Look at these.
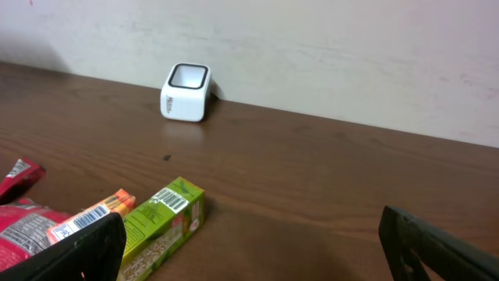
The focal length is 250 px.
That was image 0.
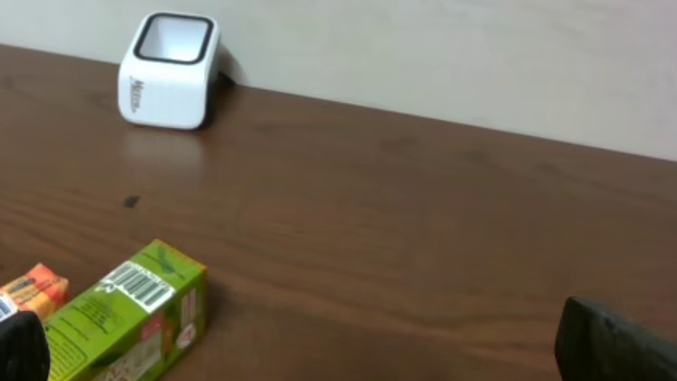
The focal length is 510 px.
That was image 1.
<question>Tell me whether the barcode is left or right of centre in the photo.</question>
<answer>Left</answer>
